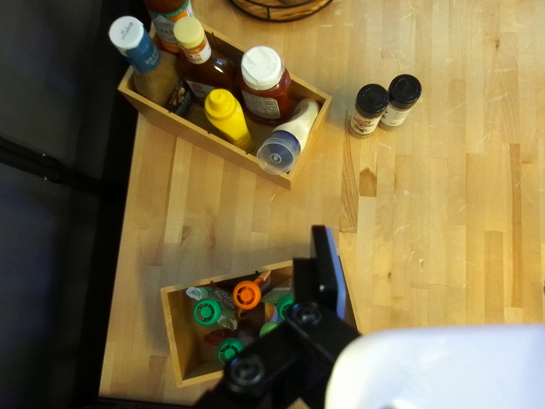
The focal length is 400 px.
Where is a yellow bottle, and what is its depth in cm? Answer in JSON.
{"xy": [225, 114], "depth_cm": 52.3}
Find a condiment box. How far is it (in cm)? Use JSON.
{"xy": [192, 128], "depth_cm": 57.2}
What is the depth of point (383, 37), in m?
0.684
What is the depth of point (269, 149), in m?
0.551
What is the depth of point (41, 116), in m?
0.687
